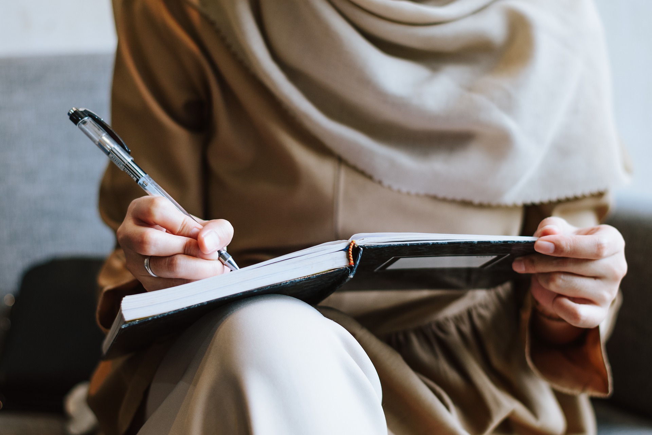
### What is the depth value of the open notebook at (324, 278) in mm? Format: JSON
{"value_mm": 337}

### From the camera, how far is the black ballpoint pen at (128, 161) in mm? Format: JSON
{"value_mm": 371}

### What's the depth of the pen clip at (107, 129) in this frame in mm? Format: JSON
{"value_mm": 366}

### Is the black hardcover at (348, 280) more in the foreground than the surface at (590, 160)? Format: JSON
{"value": true}

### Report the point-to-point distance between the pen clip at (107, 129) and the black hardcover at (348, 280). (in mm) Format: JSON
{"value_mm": 175}

